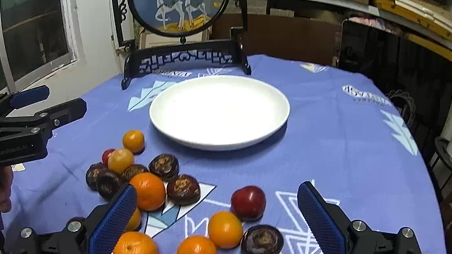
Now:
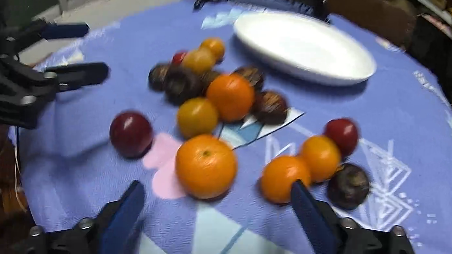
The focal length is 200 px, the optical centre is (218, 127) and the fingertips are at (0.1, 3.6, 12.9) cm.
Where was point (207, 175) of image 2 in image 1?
out of view
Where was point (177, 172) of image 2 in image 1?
out of view
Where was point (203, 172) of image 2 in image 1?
out of view
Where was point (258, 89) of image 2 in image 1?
[173, 175]
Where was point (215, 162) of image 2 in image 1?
[137, 252]
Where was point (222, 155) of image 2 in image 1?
[142, 245]
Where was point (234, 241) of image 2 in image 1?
out of view
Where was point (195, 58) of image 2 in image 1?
[116, 160]
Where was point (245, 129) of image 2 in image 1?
[166, 213]
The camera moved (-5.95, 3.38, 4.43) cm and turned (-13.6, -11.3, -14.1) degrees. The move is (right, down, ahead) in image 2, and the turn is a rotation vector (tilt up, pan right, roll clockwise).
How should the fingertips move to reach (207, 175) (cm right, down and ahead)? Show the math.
Same point in image 1: out of view, so can't triangulate
Depth ≈ 12.7 cm
Right of the camera = (x − centre x) × depth / focal length = (207 − 218) × 12.7 / 200 = -0.7 cm
Down from the camera = (y − centre y) × depth / focal length = (175 − 127) × 12.7 / 200 = 3.0 cm
From the fingertips = (right, down, depth) − fingertips = (-0.7, 3.0, 12.7) − (0.1, 3.6, 12.9) = (-0.8, -0.6, -0.2) cm
Between the fingers? yes
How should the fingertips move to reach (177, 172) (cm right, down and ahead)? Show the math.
Same point in image 1: out of view, so can't triangulate
Depth ≈ 13.6 cm
Right of the camera ≈ -2.9 cm
Down from the camera ≈ 3.2 cm
From the fingertips = (right, down, depth) − fingertips = (-2.9, 3.2, 13.6) − (0.1, 3.6, 12.9) = (-3.0, -0.4, 0.7) cm
Between the fingers? maybe
